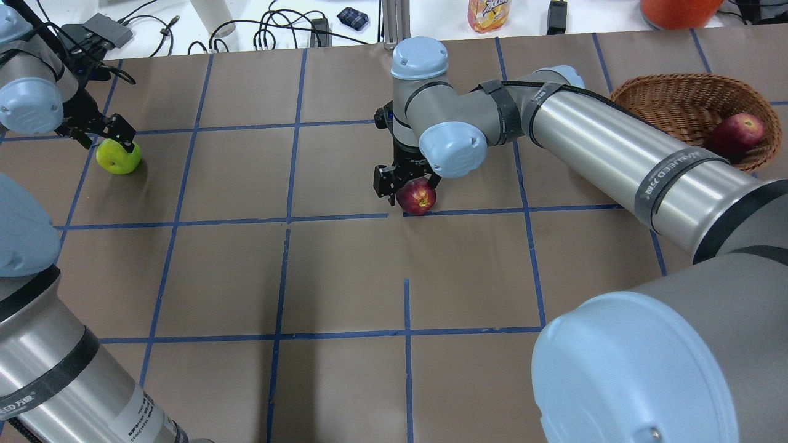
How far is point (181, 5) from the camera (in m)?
1.300
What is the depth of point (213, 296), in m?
0.833
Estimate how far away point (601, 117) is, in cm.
43.5
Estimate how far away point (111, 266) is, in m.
0.871
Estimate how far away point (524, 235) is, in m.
0.851
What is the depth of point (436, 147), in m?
0.522
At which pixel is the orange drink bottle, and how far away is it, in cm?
(483, 16), 114.8 cm
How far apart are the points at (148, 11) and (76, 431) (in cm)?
130.5
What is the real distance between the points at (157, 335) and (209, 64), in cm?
67.6
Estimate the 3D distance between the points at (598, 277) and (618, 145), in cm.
47.4
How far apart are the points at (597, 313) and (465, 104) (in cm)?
35.6
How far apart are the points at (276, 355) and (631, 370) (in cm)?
68.5
